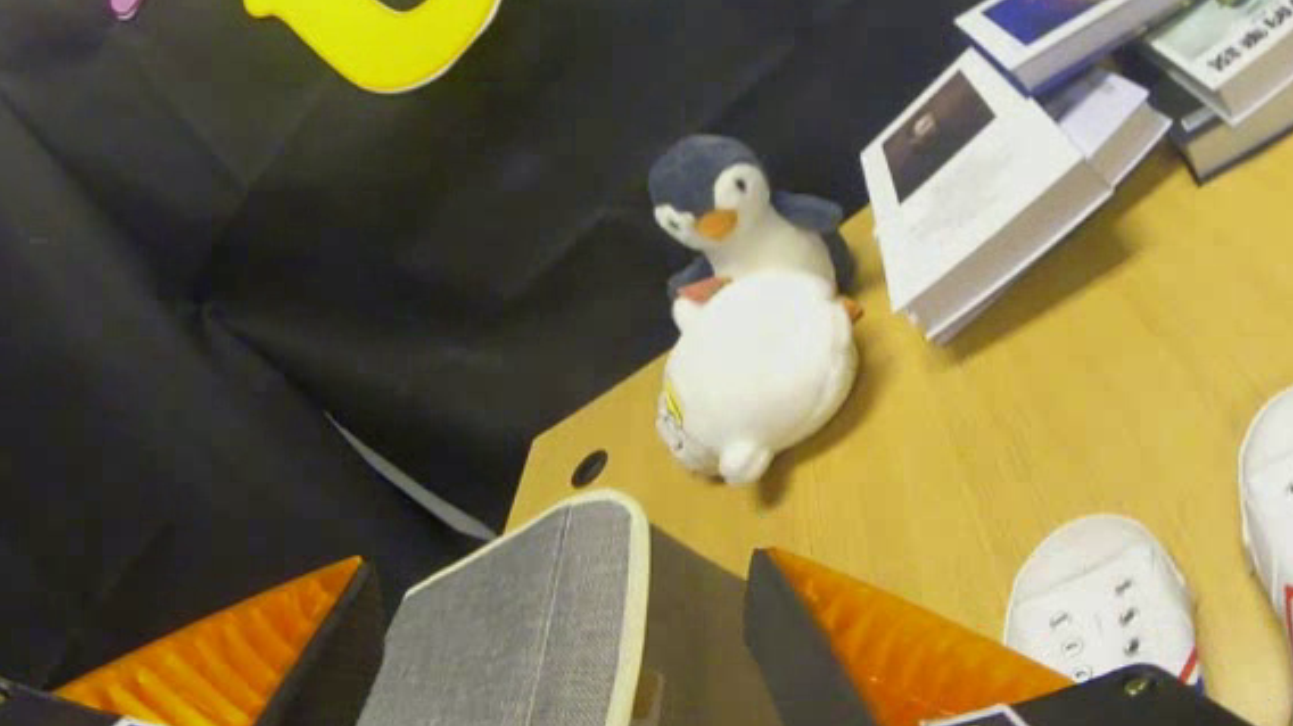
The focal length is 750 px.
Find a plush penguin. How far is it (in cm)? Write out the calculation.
Location: (756, 231)
Opposite edges: (657, 216), (844, 211)
Span in pixels = √((844 - 657)² + (216 - 211)²) = 187 px
Actual span ≈ 16.2 cm
Depth = focal length · actual span / span in pixels = 750 · 16.2 / 187 = 65.0 cm
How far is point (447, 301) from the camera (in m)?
1.018
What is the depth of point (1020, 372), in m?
0.414
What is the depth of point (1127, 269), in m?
0.381
